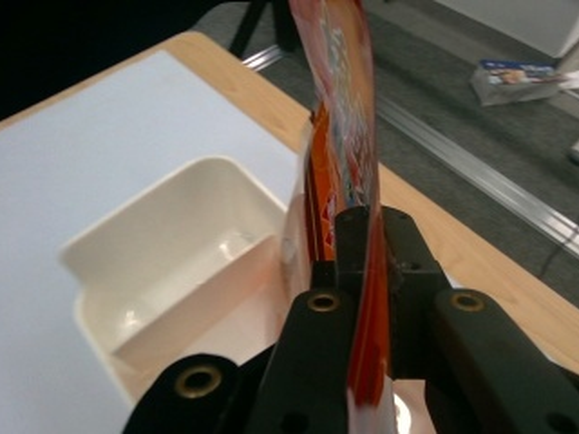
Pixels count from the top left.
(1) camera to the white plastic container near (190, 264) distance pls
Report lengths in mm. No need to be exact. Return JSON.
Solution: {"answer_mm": 324}
